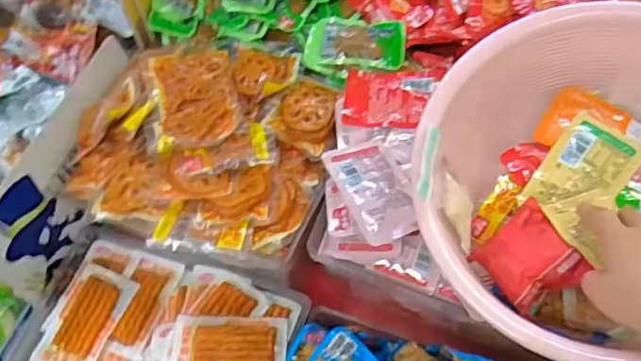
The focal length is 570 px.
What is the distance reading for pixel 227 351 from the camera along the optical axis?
63.0cm

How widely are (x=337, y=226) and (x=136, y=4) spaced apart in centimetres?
37.4

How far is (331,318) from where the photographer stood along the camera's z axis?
25.73 inches

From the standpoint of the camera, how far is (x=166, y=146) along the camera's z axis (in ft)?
2.052

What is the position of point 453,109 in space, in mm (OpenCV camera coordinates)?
(124, -66, 521)

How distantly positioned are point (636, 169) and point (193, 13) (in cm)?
54.2

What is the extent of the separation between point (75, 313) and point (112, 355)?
0.069 metres

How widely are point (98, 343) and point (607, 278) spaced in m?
0.542

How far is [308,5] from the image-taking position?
708mm

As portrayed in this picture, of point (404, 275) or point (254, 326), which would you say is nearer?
point (404, 275)

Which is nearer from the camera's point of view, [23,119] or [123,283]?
[123,283]

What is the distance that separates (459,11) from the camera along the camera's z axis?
64.7 cm

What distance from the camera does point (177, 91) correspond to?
2.218 ft

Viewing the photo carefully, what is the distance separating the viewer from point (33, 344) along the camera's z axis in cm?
69.7

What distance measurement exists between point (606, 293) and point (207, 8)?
0.557 m

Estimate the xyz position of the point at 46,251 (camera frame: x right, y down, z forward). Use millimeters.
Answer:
(-321, 84, 710)

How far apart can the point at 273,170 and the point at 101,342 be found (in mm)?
274

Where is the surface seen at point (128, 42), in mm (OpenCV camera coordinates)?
(-248, -181, 771)

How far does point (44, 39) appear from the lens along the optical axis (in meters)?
0.793

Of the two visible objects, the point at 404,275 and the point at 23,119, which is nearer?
the point at 404,275

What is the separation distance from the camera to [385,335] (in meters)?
0.640

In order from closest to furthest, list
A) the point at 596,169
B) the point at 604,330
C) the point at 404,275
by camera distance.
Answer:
the point at 604,330 < the point at 596,169 < the point at 404,275

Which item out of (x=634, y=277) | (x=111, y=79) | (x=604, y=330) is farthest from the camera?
(x=111, y=79)
